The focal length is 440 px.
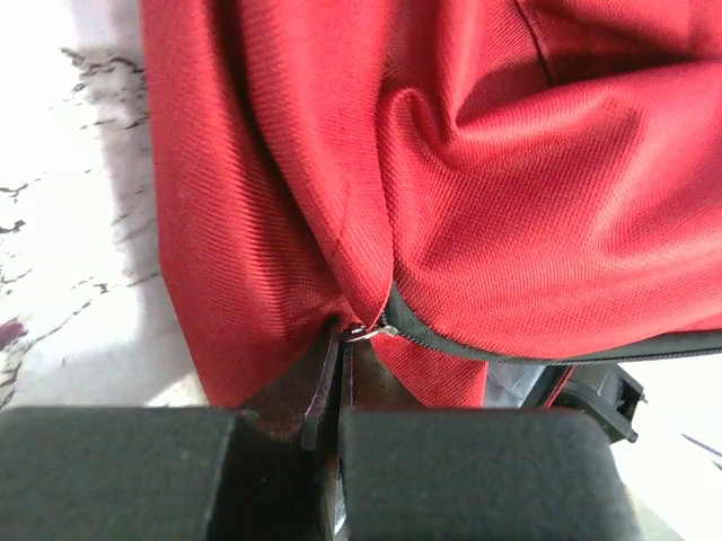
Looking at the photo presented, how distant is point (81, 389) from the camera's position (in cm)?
10.7

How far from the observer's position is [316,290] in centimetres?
12.0

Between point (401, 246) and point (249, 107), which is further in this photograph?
point (401, 246)

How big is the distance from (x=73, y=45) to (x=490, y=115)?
92 millimetres

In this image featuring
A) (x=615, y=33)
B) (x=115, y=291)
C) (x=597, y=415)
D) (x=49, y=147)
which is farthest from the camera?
(x=597, y=415)

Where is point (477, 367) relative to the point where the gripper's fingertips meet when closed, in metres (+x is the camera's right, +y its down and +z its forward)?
(0.046, 0.013, 0.003)

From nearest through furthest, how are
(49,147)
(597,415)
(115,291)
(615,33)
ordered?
(49,147) < (115,291) < (615,33) < (597,415)

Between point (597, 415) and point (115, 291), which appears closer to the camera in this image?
point (115, 291)

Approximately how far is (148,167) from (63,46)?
27 millimetres

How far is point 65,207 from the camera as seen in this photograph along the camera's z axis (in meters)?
0.09

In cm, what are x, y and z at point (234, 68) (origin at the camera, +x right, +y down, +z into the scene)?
(-2.6, -4.2, 8.9)

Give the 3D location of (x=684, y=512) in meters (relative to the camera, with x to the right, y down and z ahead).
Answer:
(0.256, 0.189, 0.350)

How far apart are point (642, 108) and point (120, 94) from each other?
128 millimetres

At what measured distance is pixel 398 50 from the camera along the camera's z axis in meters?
0.11

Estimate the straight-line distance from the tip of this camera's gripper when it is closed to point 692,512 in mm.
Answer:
371

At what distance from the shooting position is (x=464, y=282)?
0.12 metres

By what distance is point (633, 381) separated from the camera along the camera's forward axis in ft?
1.28

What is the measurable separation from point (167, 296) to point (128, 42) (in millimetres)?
61

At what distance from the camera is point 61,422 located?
0.03 meters

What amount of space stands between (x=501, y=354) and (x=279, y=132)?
9.2cm

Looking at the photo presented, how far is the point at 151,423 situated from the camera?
0.107 feet

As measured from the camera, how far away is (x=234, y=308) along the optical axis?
110 mm

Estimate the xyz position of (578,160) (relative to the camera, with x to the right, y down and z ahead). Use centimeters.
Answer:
(5.7, -3.1, 11.7)

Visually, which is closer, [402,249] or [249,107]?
[249,107]

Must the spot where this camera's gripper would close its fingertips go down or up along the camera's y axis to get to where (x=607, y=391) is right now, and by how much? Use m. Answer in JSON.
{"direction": "down", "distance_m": 0.080}

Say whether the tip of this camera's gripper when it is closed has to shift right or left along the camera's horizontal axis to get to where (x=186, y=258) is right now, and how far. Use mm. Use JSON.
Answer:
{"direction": "left", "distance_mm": 35}

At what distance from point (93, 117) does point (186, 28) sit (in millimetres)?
25
